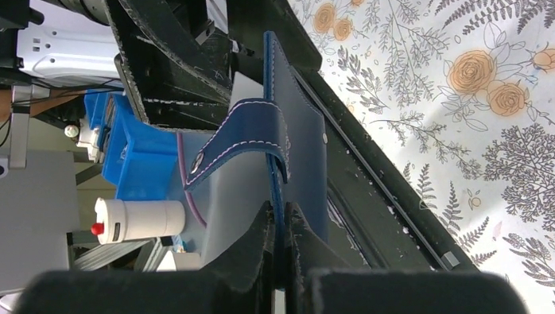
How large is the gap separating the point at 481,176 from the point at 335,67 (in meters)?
0.217

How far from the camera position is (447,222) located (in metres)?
0.316

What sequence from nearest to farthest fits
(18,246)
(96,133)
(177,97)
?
(177,97) → (96,133) → (18,246)

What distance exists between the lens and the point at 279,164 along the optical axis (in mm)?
124

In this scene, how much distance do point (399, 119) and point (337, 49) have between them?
0.132 metres

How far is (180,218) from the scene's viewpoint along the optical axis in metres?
0.742

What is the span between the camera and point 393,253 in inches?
14.08

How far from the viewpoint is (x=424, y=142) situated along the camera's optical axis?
0.339 m

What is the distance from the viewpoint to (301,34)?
23.2 cm

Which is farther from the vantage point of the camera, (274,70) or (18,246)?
(18,246)

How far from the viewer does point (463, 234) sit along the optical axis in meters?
0.304

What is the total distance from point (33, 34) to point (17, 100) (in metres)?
0.357

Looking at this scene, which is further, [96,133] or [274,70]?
[96,133]

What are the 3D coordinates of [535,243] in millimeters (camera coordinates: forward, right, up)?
(262, 202, -68)

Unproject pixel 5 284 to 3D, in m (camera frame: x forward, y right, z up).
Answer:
(1.809, -1.440, -0.678)

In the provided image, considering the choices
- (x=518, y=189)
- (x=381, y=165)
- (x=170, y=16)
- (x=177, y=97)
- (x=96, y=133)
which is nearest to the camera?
(x=170, y=16)

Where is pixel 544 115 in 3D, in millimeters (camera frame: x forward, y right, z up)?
(263, 208, 32)

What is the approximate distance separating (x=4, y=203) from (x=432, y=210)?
2548 mm

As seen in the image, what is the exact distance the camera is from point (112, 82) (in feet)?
2.532

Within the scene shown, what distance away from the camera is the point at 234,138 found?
117 millimetres

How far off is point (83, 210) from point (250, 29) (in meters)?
2.530

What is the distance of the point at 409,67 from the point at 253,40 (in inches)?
7.37

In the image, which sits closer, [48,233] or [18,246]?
[18,246]
